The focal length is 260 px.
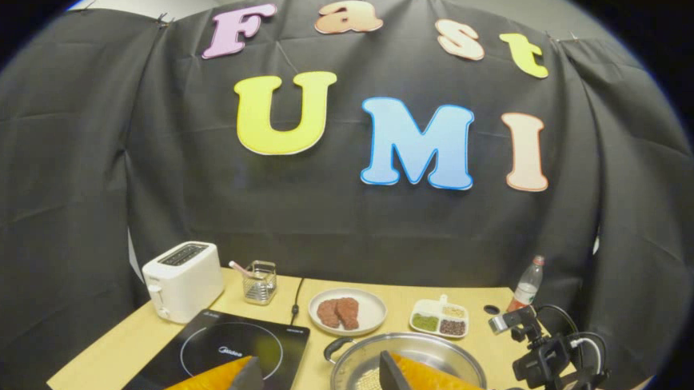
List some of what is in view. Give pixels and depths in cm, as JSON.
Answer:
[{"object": "white plate", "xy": [372, 304], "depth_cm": 65.4}, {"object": "white toaster", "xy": [181, 280], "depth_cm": 47.4}]

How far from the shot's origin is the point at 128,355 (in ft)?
0.943

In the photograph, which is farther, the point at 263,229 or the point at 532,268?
the point at 263,229

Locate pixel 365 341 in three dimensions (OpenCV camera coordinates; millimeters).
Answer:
(44, 324, 426)

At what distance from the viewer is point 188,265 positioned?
0.510 metres

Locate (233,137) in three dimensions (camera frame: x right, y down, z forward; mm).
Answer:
(-367, -228, 776)

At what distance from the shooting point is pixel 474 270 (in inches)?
32.03

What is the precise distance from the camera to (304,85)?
0.764m

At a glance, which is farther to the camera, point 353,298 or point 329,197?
point 329,197

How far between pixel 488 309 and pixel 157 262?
3.152 ft

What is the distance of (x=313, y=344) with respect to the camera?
0.474m

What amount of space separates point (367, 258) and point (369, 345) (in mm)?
430

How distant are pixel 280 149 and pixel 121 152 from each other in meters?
0.651

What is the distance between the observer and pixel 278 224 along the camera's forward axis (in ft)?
2.706

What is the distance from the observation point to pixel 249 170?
79.4 cm

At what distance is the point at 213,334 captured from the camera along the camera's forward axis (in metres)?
0.404

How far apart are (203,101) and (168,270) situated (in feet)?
2.153

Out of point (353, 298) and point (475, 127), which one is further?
point (475, 127)
